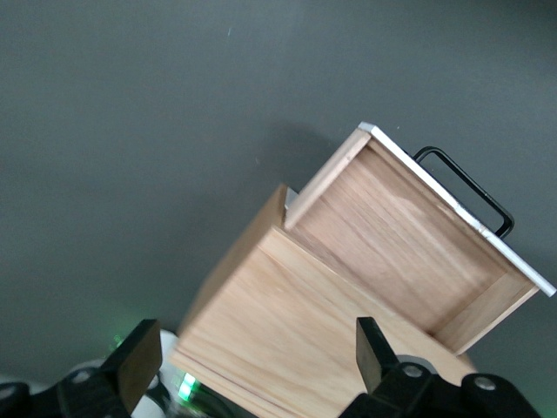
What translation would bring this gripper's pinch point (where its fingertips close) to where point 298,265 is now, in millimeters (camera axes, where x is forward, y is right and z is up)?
(242, 32, -1)

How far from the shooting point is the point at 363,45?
513 mm

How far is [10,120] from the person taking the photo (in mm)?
584

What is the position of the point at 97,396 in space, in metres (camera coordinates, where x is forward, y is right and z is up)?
(0.094, -0.052, -0.051)

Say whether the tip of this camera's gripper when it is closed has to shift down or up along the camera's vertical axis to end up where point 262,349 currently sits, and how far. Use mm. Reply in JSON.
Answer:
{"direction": "down", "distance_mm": 122}

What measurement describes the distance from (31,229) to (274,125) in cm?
51.6

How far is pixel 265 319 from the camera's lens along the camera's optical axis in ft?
1.430

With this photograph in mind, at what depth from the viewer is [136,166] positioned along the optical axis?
1.962 feet

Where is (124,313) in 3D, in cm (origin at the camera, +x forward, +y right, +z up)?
(70.6, -33.1, -21.1)

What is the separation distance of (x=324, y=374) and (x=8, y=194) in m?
0.652

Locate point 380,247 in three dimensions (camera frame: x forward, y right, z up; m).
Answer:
(0.489, 0.144, -0.051)

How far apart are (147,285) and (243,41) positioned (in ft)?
1.606

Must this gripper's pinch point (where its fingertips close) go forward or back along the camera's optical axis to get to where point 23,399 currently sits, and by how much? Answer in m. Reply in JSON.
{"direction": "back", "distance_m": 0.067}

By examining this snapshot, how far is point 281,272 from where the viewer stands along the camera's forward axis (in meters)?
0.411

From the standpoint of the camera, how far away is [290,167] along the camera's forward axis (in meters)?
0.582

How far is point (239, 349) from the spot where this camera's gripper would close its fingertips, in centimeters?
31.8

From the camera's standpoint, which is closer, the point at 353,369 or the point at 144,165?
the point at 353,369

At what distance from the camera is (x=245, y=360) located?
46.1 cm

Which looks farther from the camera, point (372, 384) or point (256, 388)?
point (256, 388)

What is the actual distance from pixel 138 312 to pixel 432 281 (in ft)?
1.876

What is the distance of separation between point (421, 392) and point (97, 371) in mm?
101

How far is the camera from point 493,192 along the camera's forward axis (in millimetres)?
575

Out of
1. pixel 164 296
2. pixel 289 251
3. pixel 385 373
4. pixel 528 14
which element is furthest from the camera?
pixel 164 296

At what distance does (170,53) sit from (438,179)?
0.488 m

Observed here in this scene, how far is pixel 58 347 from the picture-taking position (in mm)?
748

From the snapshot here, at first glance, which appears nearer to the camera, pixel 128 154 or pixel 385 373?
pixel 385 373

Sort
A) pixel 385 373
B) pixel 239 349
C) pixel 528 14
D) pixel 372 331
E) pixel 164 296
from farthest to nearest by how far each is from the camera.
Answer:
pixel 164 296, pixel 528 14, pixel 239 349, pixel 372 331, pixel 385 373
